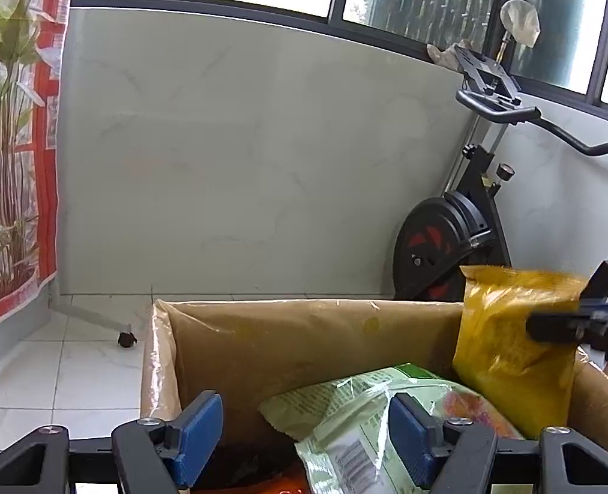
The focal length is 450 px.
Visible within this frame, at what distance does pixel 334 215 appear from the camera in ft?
4.864

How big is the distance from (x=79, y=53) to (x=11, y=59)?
0.317 metres

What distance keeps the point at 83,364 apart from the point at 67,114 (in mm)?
662

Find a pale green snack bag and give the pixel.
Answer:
(348,430)

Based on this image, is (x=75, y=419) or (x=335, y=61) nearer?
(x=75, y=419)

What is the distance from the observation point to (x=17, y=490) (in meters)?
0.057

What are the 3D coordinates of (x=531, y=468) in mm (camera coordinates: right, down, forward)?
(49, 46, 80)

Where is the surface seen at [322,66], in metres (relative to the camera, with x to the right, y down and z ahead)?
(0.051, -0.531, 1.257)

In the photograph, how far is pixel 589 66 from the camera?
1.147 meters

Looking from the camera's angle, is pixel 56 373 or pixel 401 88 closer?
pixel 56 373

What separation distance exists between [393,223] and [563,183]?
0.624 metres

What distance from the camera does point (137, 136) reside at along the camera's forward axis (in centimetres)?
116.8

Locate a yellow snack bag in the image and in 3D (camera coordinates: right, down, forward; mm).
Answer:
(504,364), at (121, 68, 247)

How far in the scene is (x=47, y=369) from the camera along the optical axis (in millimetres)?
974

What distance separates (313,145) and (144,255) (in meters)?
0.606

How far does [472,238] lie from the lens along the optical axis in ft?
3.631

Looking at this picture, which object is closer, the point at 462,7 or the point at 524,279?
the point at 524,279

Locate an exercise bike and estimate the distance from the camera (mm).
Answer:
(468, 225), 1128 mm

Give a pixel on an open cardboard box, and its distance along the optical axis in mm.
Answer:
[288,313], 281 mm

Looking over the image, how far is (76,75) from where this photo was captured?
40.96 inches

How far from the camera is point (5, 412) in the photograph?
0.810 meters
